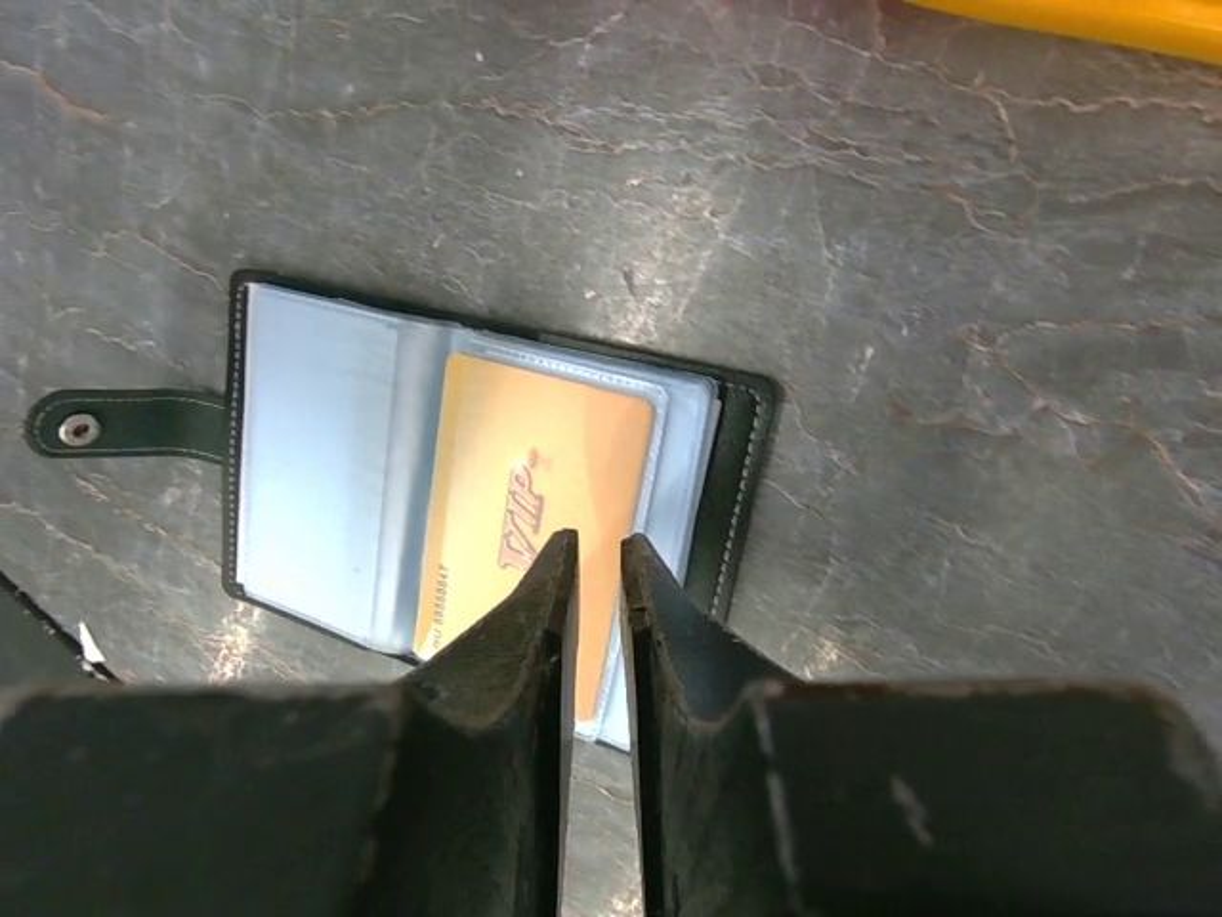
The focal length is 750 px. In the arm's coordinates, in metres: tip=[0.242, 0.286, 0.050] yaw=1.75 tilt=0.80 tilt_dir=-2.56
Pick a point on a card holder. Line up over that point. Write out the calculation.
Card holder: at (325, 430)
Where the gripper would land: (641, 518)
Error right in the picture ≈ -0.094 m
Error up in the picture ≈ 0.016 m
Picture right, in the arm's axes = (cos(yaw), sin(yaw)) = (cos(1.75), sin(1.75)) = (-0.178, 0.984)
Picture up, in the arm's axes = (-sin(yaw), cos(yaw)) = (-0.984, -0.178)
Move = error right × picture right + error up × picture up = -0.094 × (-0.178, 0.984) + 0.016 × (-0.984, -0.178) = (0.001, -0.095) m
Goal = tip + move = (0.242, 0.286) + (0.001, -0.095) = (0.243, 0.191) m
Length of the move = √(0.001² + (-0.095)²) = 0.095 m
Lined up before moving (within 0.02 m)? 0.095 ≥ 0.02, so no
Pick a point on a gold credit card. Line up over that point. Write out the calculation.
Gold credit card: at (541, 453)
Where the gripper would land: (641, 518)
Error right in the picture ≈ -0.024 m
Error up in the picture ≈ 0.014 m
Picture right, in the arm's axes = (cos(yaw), sin(yaw)) = (cos(1.75), sin(1.75)) = (-0.178, 0.984)
Picture up, in the arm's axes = (-sin(yaw), cos(yaw)) = (-0.984, -0.178)
Move = error right × picture right + error up × picture up = -0.024 × (-0.178, 0.984) + 0.014 × (-0.984, -0.178) = (-0.010, -0.026) m
Goal = tip + move = (0.242, 0.286) + (-0.010, -0.026) = (0.232, 0.260) m
Length of the move = √((-0.010)² + (-0.026)²) = 0.028 m
Lined up before moving (within 0.02 m)? 0.028 ≥ 0.02, so no
